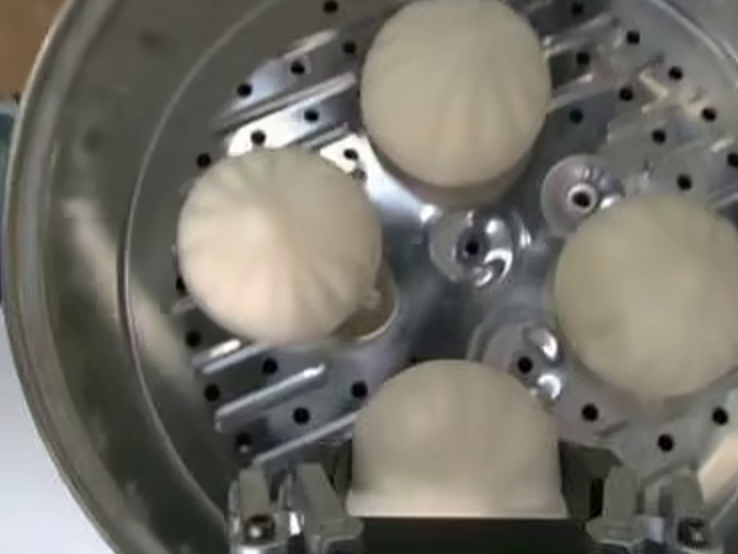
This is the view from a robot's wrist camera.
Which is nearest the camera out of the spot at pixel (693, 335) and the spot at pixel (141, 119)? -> spot at pixel (693, 335)
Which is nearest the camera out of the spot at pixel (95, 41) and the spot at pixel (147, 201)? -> spot at pixel (95, 41)
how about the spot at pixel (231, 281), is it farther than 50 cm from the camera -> no
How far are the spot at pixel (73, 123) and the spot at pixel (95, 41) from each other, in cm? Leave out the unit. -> 2.8
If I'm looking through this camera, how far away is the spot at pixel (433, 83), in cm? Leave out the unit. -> 24.6
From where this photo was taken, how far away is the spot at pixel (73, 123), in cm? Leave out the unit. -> 23.3
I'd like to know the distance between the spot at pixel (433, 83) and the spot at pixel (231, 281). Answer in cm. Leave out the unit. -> 10.4
